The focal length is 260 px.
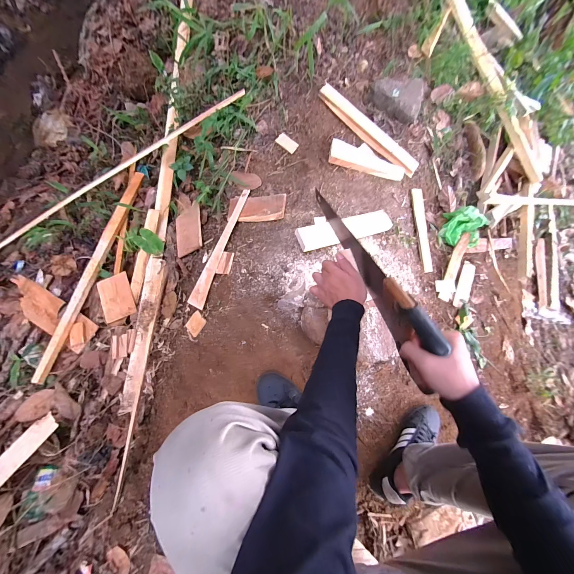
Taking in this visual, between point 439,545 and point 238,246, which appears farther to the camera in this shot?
point 238,246

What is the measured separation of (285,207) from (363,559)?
0.85m

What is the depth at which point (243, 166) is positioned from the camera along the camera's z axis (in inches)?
33.36

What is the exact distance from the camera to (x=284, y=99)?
846 mm

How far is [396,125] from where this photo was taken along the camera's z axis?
870mm

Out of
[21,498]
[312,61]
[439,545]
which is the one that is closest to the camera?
[439,545]

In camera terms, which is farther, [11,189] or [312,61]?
[11,189]

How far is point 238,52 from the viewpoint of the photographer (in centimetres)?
85.9

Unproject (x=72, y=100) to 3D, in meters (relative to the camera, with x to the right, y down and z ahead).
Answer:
(-1.021, -0.890, 1.223)

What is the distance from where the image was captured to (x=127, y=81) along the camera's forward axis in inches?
43.44

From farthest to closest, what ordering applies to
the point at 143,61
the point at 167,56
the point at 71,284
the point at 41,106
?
the point at 41,106 → the point at 167,56 → the point at 143,61 → the point at 71,284

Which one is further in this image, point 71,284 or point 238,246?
point 71,284

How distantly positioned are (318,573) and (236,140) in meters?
1.01

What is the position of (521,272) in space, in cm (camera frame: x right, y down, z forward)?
(78.8, -4.9, 86.1)

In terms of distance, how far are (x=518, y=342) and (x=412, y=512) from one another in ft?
2.35

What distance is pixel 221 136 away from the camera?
88.6cm

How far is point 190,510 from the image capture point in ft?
0.69

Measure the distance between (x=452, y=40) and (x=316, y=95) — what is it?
2.231ft

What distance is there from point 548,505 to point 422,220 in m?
0.80

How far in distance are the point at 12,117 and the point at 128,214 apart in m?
1.09

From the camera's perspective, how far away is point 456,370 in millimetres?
309

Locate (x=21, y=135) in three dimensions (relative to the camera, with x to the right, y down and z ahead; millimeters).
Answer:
(-1418, -811, 1369)

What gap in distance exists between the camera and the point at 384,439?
2.318 ft
